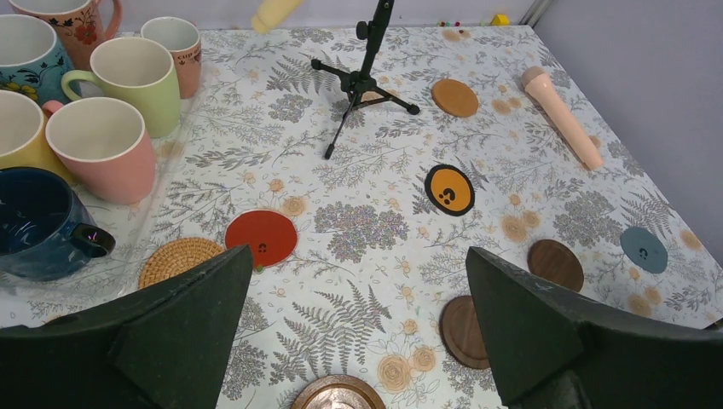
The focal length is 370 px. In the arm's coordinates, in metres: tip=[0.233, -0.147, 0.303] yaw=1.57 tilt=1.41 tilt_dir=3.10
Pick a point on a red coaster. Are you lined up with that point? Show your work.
Red coaster: pixel (262, 229)
Where the gripper would land if lowered vertically: (293, 360)
Gap right in the picture ~ -0.053 m
Gap up in the picture ~ 0.151 m
Picture right, in the arm's axes = (cos(yaw), sin(yaw)) = (cos(1.57), sin(1.57)) = (0.001, 1.000)
Picture up, in the arm's axes = (-sin(yaw), cos(yaw)) = (-1.000, 0.001)
Move = gap right * picture right + gap up * picture up = -0.053 * (0.001, 1.000) + 0.151 * (-1.000, 0.001) = (-0.151, -0.053) m
Target = tip + move = (0.233, -0.147) + (-0.151, -0.053) = (0.082, -0.200) m
Length of the move = sqrt((-0.151)**2 + (-0.053)**2) = 0.160 m
Lined up (within 0.02 m)? 0.160 >= 0.02, so no
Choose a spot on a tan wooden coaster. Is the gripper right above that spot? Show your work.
Tan wooden coaster: pixel (338, 391)
Where the gripper would land if lowered vertically: (293, 360)
Gap right in the picture ~ 0.049 m
Gap up in the picture ~ -0.029 m
Picture right, in the arm's axes = (cos(yaw), sin(yaw)) = (cos(1.57), sin(1.57)) = (0.001, 1.000)
Picture up, in the arm's axes = (-sin(yaw), cos(yaw)) = (-1.000, 0.001)
Move = gap right * picture right + gap up * picture up = 0.049 * (0.001, 1.000) + (-0.029) * (-1.000, 0.001) = (0.029, 0.049) m
Target = tip + move = (0.233, -0.147) + (0.029, 0.049) = (0.262, -0.098) m
Length of the move = sqrt(0.029**2 + 0.049**2) = 0.057 m
Lined up (within 0.02 m)? 0.057 >= 0.02, so no
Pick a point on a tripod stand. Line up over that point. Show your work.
Tripod stand: pixel (357, 81)
Where the gripper would land if lowered vertically: (293, 360)
Gap right in the picture ~ 0.051 m
Gap up in the picture ~ 0.374 m
Picture right, in the arm's axes = (cos(yaw), sin(yaw)) = (cos(1.57), sin(1.57)) = (0.001, 1.000)
Picture up, in the arm's axes = (-sin(yaw), cos(yaw)) = (-1.000, 0.001)
Move = gap right * picture right + gap up * picture up = 0.051 * (0.001, 1.000) + 0.374 * (-1.000, 0.001) = (-0.374, 0.051) m
Target = tip + move = (0.233, -0.147) + (-0.374, 0.051) = (-0.141, -0.096) m
Length of the move = sqrt((-0.374)**2 + 0.051**2) = 0.377 m
Lined up already (within 0.02 m)? 0.377 >= 0.02, so no
